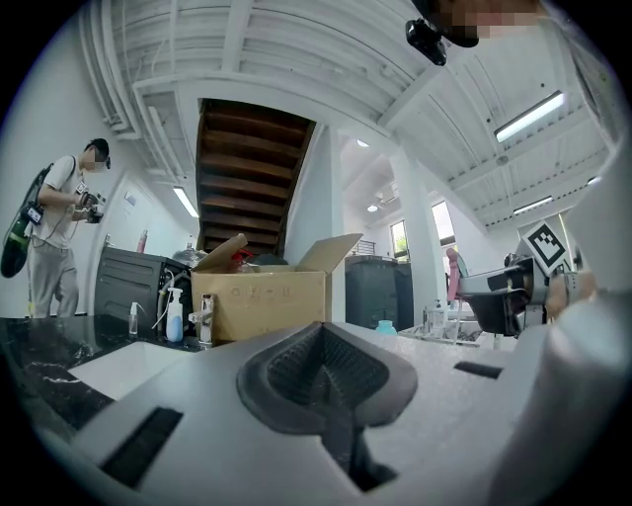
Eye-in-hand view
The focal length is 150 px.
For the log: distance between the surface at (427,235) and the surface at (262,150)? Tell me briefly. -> The distance is about 191.0 cm.
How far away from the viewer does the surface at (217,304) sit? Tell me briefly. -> Roughly 45.2 cm.
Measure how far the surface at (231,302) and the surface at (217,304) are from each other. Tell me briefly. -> 5.2 cm or so.
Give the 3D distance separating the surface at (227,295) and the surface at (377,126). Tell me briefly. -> About 192.9 cm.
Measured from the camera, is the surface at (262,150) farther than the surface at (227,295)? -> Yes.
